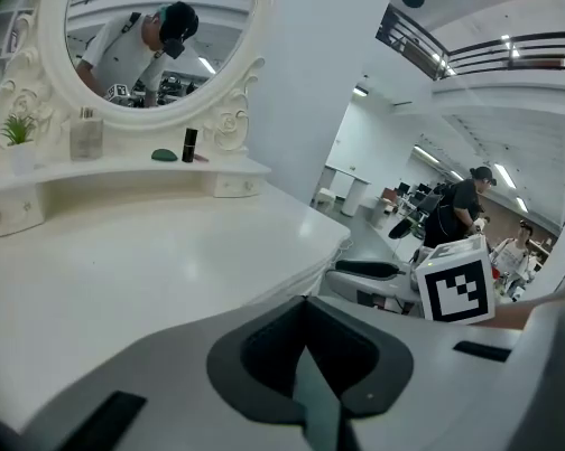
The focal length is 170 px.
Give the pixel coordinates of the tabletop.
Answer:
(121, 262)

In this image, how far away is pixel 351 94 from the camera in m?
0.64

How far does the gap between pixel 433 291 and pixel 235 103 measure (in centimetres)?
58.6

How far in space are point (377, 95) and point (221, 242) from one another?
3.90 m

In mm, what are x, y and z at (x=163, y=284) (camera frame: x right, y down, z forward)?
(-158, 79, 201)

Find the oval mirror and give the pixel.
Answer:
(160, 16)

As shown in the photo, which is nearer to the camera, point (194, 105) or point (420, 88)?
point (194, 105)

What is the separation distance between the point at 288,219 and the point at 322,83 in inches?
25.41

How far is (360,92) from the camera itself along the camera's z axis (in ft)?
7.13

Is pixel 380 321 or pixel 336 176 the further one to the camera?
pixel 336 176

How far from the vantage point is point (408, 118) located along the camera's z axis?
265.8 centimetres

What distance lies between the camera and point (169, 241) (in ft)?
0.89

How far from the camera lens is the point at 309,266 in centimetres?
31.5

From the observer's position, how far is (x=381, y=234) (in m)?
2.81

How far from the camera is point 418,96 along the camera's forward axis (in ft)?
5.68

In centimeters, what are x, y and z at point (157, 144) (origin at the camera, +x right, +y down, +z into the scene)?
(-30.6, -18.5, 34.4)

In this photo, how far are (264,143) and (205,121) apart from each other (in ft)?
1.02

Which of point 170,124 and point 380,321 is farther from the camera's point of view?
point 170,124

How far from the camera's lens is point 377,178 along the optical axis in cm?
331.7
